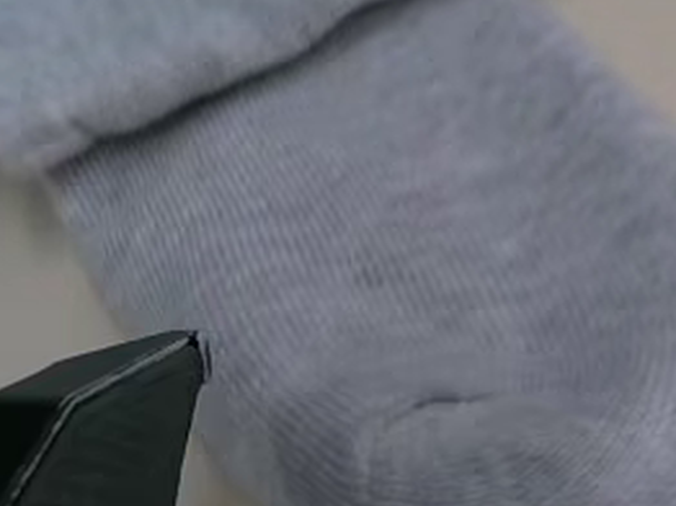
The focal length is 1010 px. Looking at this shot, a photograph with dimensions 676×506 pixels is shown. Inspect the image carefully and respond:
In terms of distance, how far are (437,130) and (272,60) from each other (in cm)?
2.8

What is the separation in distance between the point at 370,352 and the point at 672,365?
0.112 feet

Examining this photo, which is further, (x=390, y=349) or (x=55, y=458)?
(x=390, y=349)

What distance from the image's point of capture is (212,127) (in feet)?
0.488

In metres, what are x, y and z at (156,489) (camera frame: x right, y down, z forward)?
(-0.016, 0.021, 0.095)

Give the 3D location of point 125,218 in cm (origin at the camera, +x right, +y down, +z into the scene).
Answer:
(-2.8, -0.5, 14.5)

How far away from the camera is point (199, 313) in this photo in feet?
0.425

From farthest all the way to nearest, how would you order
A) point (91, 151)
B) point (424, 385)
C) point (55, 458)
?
1. point (91, 151)
2. point (424, 385)
3. point (55, 458)

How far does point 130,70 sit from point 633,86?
0.071 meters

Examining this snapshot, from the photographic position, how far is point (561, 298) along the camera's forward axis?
11.3cm

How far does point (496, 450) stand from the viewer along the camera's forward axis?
0.327 ft

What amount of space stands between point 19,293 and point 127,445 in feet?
0.226

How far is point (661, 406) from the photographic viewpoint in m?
0.098

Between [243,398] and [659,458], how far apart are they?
4.8cm

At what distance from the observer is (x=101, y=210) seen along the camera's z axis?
5.83 inches

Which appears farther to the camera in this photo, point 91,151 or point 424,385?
point 91,151

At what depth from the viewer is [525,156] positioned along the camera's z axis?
0.422 feet

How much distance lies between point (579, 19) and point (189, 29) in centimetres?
5.6

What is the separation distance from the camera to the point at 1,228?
15.8 cm

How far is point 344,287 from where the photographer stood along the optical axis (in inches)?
4.90

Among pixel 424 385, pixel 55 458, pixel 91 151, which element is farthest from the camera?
pixel 91 151

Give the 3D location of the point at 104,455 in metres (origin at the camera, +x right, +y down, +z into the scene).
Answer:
(-0.018, 0.016, 0.083)
